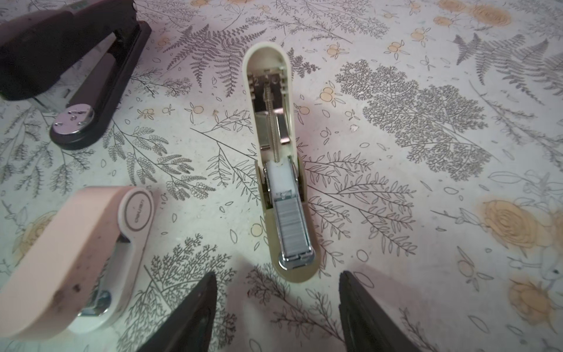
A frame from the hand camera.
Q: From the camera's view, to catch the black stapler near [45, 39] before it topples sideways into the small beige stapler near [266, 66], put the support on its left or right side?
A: Right.
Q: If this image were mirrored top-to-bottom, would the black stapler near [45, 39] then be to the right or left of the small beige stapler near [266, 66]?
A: Left.
